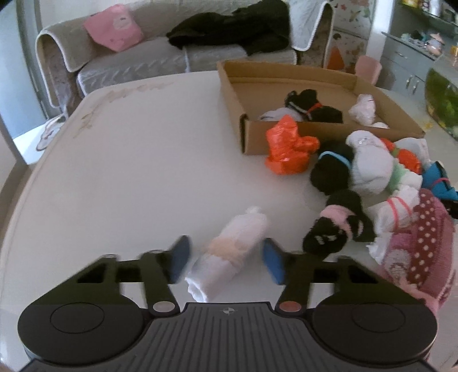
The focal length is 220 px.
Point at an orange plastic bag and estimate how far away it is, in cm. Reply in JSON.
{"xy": [291, 150], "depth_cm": 19.9}
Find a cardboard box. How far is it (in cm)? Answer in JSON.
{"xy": [255, 88], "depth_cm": 35.9}
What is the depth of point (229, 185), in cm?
21.2
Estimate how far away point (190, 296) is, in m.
0.143
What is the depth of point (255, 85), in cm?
36.8
